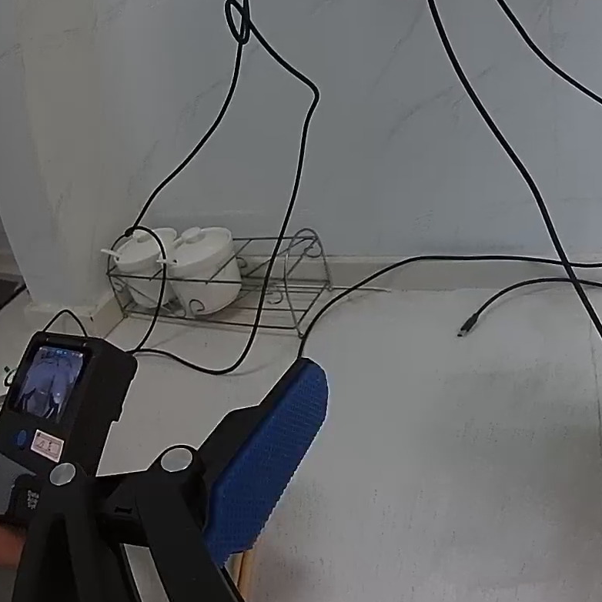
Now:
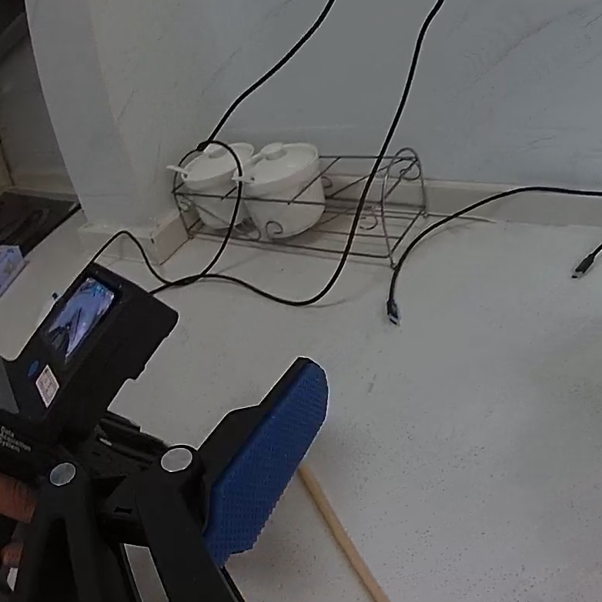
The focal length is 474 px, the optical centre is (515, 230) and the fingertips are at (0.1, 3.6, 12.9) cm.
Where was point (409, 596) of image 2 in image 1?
out of view
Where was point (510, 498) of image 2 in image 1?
[403, 531]
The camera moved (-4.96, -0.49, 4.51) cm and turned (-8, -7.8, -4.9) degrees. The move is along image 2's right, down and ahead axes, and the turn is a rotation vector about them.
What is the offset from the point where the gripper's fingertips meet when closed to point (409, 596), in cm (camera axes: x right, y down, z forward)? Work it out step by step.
In image 1: out of view, so can't triangulate
Depth by eye ≈ 19.3 cm
Right of the camera ≈ -5.7 cm
Down from the camera ≈ 19.6 cm
Offset = (right, down, depth) - fingertips = (-5.7, 19.6, 19.3) - (0.1, 3.6, 12.9) = (-5.8, 16.0, 6.4) cm
Between the fingers? no
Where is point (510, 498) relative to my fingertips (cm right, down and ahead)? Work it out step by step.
In image 1: (403, 531)
Lens distortion: too large to triangulate
Depth by eye ≈ 24.6 cm
Right of the camera ≈ -0.3 cm
Down from the camera ≈ 15.7 cm
Offset = (right, down, depth) - fingertips = (-0.3, 15.7, 24.6) - (0.1, 3.6, 12.9) = (-0.4, 12.1, 11.7) cm
Between the fingers? no
